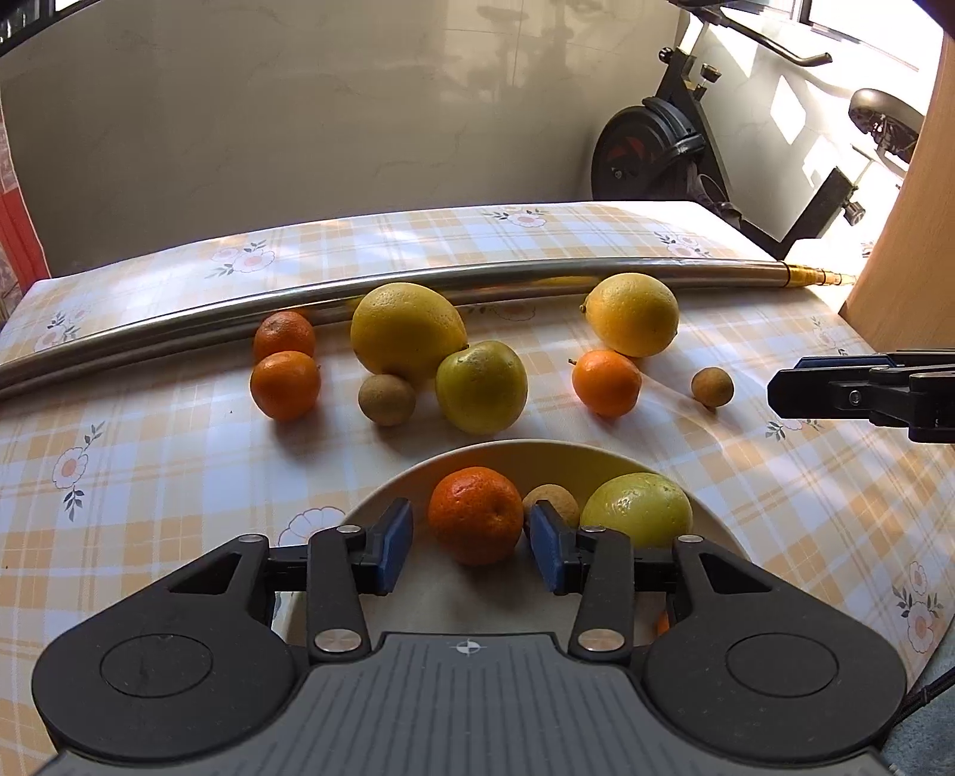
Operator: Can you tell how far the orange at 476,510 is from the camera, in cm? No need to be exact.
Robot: The depth of the orange at 476,510 is 15 cm.
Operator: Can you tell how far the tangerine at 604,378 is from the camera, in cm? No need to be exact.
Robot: The range from the camera to the tangerine at 604,378 is 24 cm.
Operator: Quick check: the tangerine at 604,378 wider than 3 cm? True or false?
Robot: true
